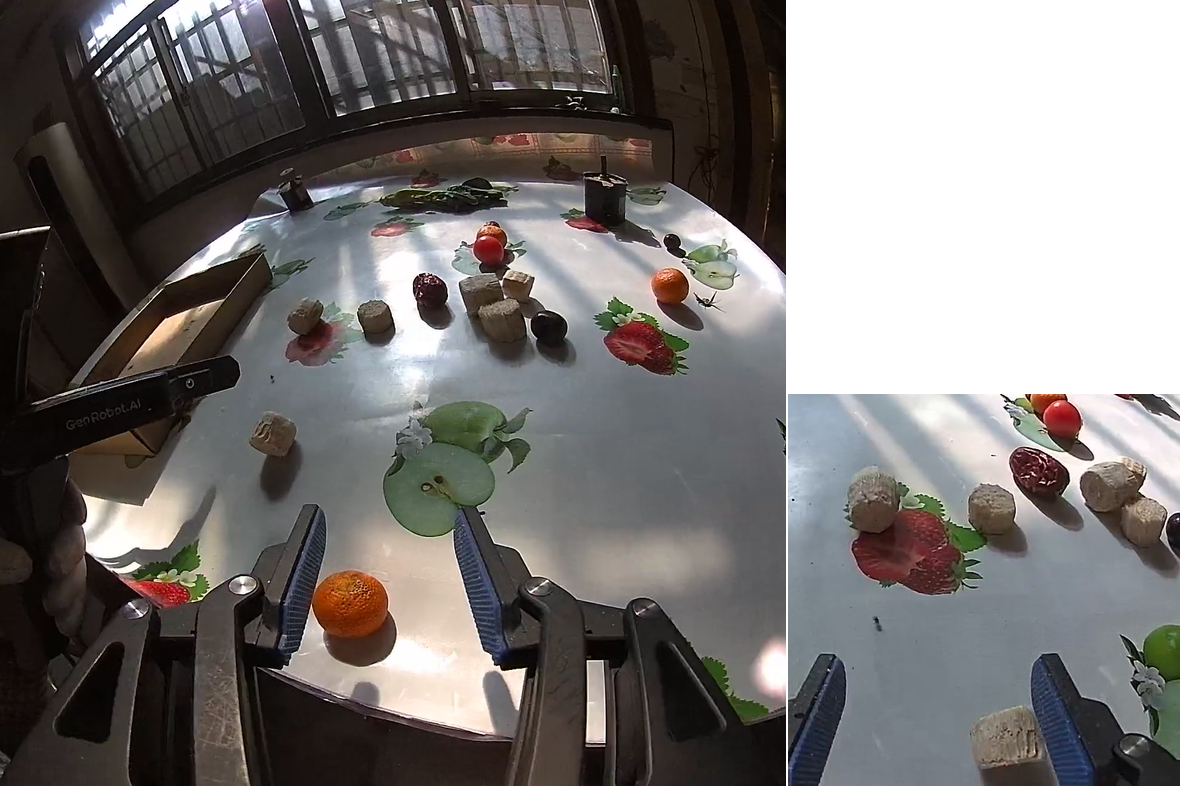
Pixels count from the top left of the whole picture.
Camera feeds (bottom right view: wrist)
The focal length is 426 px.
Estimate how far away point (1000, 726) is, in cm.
14.1
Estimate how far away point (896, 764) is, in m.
0.149
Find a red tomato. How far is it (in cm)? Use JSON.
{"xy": [1062, 418], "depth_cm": 32.0}
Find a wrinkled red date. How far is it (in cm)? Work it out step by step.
Location: (1038, 471)
Edges: (1024, 493), (1049, 455)
Size in the image = sqrt((1049 - 1024)**2 + (493 - 455)**2) = 45 px
Real size ~ 3.0 cm
Depth = focal length * real size / size in the image = 426 * 3.0 / 45 = 28.4 cm
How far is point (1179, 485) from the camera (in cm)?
32.1
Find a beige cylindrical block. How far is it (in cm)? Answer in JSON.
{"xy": [1007, 736], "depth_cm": 13.8}
